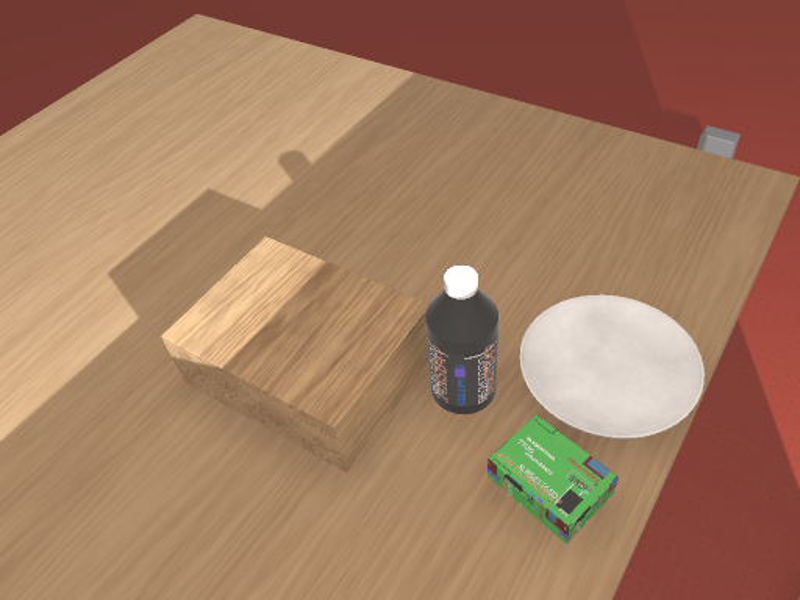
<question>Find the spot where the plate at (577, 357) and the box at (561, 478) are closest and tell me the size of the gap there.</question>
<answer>1.8cm</answer>
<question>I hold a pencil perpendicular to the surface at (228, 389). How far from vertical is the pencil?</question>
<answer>90°</answer>
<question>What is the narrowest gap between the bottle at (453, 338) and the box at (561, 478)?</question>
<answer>5.5cm</answer>
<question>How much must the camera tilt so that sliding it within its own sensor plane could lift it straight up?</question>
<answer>47°</answer>
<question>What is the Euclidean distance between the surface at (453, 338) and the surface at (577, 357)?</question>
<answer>18.8cm</answer>
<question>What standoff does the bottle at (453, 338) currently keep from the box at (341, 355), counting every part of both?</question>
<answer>1.5cm</answer>
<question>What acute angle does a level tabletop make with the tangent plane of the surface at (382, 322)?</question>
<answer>0°</answer>
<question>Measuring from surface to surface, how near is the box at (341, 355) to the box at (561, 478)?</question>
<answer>12.1cm</answer>
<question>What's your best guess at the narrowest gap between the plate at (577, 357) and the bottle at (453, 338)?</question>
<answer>2.7cm</answer>
